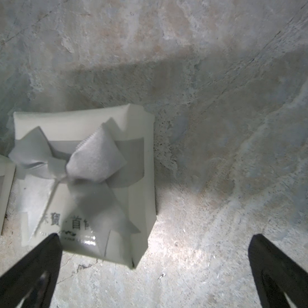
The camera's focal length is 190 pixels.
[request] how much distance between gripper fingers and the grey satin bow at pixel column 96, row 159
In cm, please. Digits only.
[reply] 5
